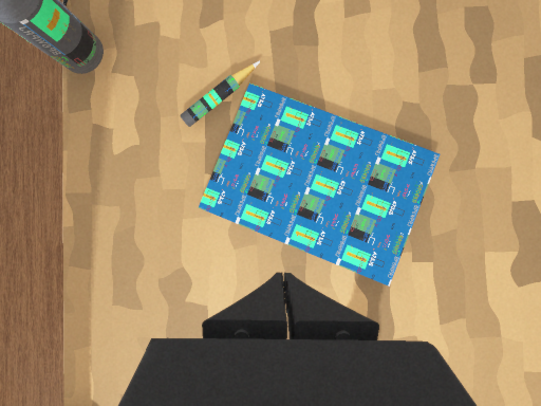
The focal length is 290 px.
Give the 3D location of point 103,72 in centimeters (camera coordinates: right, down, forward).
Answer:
(-22.7, -17.7, 39.3)

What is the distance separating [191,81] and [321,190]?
0.736 ft

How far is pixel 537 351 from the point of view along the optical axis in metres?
0.34

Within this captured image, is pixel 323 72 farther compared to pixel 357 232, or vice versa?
pixel 323 72

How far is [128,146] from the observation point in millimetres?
385

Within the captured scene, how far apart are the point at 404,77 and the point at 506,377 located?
385 millimetres

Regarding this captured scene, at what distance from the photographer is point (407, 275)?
0.36 meters

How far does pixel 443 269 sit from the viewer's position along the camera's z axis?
0.35m

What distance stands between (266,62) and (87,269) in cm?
35.8

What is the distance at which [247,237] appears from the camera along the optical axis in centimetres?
37.0

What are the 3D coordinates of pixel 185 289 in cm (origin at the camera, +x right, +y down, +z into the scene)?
(-10.9, 11.0, 37.0)

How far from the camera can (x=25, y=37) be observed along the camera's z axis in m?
0.32

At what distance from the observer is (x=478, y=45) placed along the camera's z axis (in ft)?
1.21

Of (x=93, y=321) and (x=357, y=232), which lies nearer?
(x=357, y=232)

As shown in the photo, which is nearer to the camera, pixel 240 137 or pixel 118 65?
pixel 240 137

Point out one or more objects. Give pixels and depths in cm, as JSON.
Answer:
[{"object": "marker", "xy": [216, 95], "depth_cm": 36.4}, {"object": "bottle", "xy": [54, 32], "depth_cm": 32.1}, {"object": "book", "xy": [319, 183], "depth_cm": 35.5}]

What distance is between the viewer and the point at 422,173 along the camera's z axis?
1.147 ft

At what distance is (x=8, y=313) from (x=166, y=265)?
130.7 centimetres
